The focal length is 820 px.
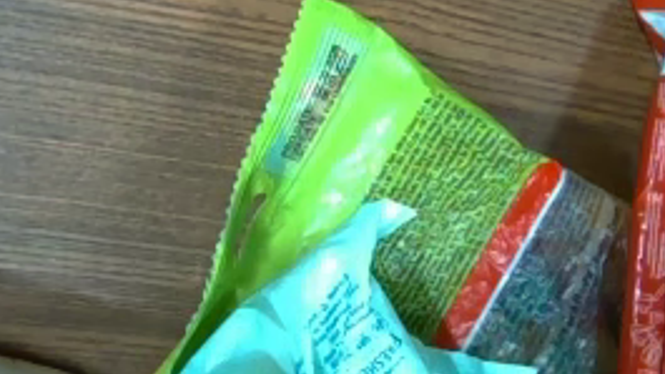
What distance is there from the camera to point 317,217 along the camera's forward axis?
213mm

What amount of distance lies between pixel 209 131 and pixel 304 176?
0.029 meters

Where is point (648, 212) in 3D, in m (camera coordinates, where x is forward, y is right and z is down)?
(0.216, 0.085, 0.007)

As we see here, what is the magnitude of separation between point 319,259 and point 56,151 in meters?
0.080

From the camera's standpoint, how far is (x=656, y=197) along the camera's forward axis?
8.50 inches

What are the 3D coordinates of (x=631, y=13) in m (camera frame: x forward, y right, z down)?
(0.233, 0.088, -0.051)

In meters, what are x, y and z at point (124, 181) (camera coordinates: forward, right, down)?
(0.218, -0.054, -0.002)

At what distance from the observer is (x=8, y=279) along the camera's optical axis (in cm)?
21.8

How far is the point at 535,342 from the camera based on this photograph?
0.222 m

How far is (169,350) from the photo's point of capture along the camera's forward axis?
22.9 centimetres

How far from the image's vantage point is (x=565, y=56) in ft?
0.760

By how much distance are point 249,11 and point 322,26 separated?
2.5 cm

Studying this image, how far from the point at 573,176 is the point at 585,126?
0.083 feet

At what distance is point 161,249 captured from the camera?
8.78 inches

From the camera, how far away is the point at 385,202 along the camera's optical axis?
7.24 inches

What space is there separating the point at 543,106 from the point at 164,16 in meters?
0.109

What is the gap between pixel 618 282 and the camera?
0.222 metres

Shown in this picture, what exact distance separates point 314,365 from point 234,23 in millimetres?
91
